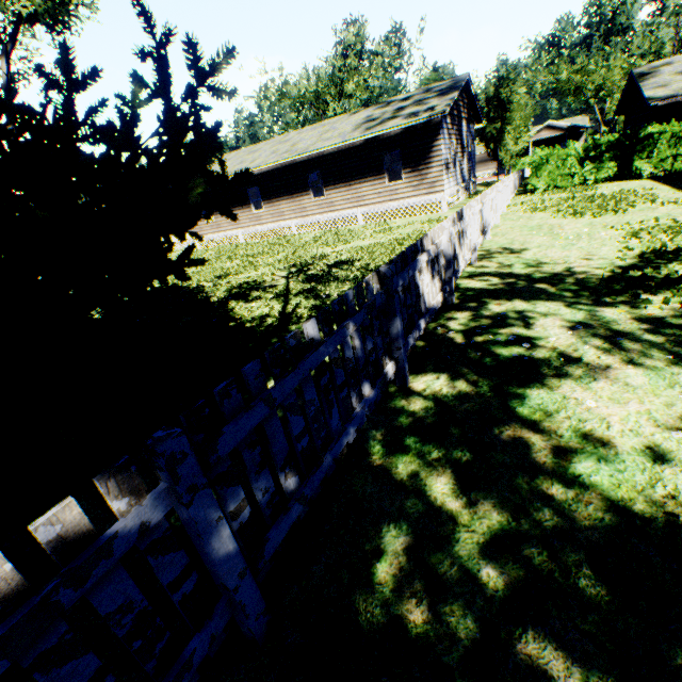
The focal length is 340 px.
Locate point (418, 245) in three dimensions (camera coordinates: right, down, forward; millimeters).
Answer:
(1011, -1248, 4461)

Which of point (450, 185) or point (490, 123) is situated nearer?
point (450, 185)

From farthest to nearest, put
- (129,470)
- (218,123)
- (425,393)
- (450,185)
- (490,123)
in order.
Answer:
(490,123), (450,185), (425,393), (218,123), (129,470)

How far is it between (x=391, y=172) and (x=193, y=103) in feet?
95.9

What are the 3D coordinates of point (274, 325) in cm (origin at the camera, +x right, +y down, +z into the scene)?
(-131, -30, 673)

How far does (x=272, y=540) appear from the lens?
206cm

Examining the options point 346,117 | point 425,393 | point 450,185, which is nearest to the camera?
point 425,393

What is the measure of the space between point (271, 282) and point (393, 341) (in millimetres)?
7982

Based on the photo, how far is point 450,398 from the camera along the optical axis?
364cm

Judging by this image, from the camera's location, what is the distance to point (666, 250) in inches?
244

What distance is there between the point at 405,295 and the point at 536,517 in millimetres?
2588

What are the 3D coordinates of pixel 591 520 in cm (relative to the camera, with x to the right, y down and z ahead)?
(162, 116, 220)

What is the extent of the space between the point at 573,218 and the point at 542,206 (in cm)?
338

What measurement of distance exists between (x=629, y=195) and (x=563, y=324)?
1075 centimetres

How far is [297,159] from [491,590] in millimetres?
22764

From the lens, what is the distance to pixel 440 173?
17453 mm

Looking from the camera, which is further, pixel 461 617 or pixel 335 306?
pixel 335 306

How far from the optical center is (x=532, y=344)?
4289 millimetres

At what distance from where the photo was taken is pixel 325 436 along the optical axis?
262 centimetres

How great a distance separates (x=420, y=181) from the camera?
59.3 feet

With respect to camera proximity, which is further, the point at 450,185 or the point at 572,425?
the point at 450,185

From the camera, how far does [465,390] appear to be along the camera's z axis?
371 cm

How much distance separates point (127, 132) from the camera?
2004mm
